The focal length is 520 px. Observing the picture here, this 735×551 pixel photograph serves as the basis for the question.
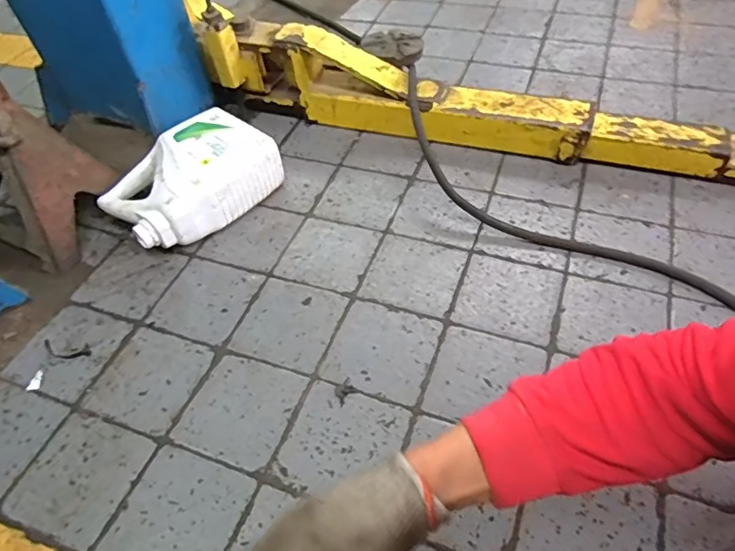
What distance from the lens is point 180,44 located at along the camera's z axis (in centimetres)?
101.3

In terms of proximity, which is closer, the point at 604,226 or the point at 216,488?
the point at 216,488

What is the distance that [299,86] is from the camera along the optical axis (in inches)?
43.10

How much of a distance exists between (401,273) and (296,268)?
17.7cm

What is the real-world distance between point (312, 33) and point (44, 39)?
49.7cm

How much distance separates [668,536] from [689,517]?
35 millimetres

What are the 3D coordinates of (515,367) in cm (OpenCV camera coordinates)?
(21.0, 13.1, 74.2)

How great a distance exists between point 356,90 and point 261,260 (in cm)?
41.6

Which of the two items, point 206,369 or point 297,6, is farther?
point 297,6

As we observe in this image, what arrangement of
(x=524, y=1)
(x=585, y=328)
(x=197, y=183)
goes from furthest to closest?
(x=524, y=1), (x=197, y=183), (x=585, y=328)

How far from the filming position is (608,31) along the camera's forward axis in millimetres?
1294

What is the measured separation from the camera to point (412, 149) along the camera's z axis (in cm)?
104.9

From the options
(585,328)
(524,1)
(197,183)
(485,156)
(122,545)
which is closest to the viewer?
(122,545)

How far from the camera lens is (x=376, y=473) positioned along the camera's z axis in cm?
37.0

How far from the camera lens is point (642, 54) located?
3.991ft

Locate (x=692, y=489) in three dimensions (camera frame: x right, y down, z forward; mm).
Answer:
(384, 253, 616)

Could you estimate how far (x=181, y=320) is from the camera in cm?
82.8

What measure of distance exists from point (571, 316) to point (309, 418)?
413mm

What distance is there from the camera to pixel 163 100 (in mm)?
1009

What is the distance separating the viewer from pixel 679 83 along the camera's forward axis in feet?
3.715

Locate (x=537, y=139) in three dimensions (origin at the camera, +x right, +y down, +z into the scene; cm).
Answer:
(32.1, -25.7, 98.6)

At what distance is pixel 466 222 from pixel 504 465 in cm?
60.0
